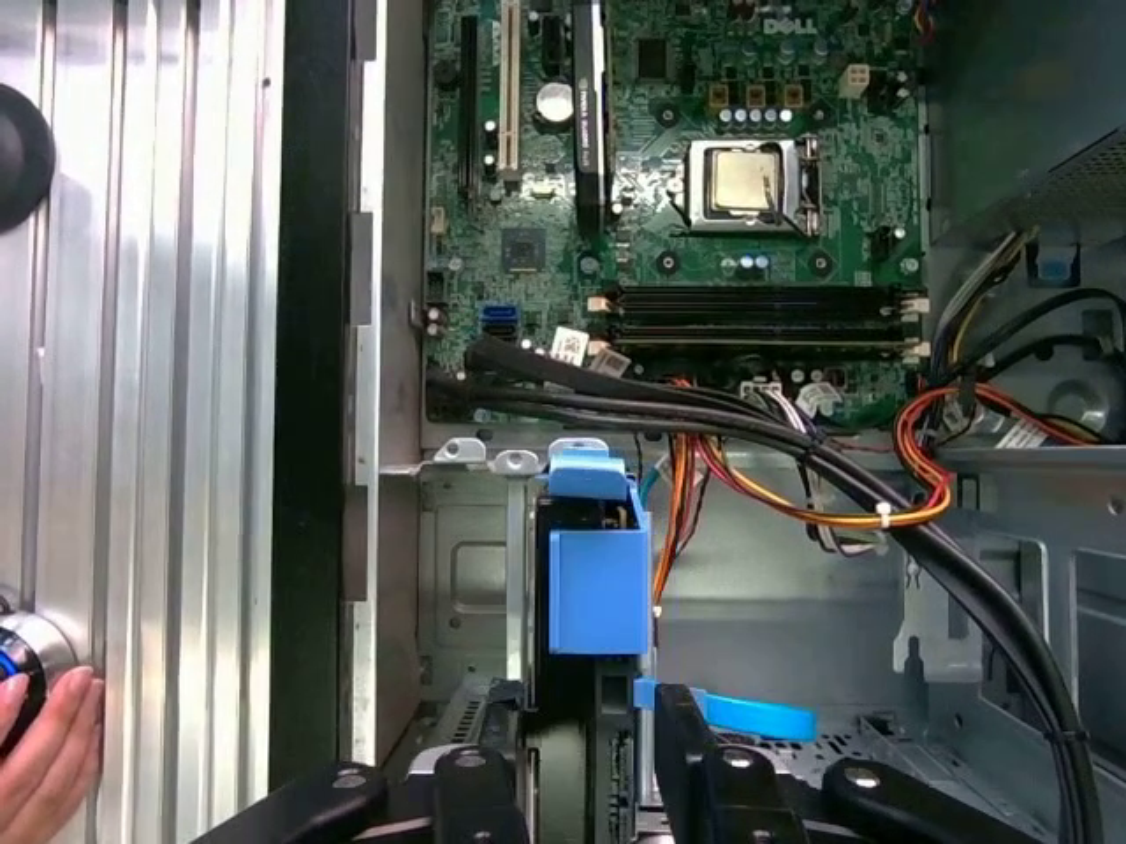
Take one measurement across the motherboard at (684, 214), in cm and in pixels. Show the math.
Physical size ~ 24.3 cm
Opposite edges: (428, 214), (921, 214)
Size in the image = 921 - 428 = 493 px
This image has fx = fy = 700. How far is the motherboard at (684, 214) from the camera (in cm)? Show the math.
Depth = focal length * physical size / size in the image = 700 * 24.3 / 493 = 34.5 cm
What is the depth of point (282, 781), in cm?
18.1
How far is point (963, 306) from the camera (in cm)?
32.6
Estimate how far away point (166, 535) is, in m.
0.361
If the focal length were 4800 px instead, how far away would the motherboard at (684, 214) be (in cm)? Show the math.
Depth = focal length * physical size / size in the image = 4800 * 24.3 / 493 = 236.6 cm
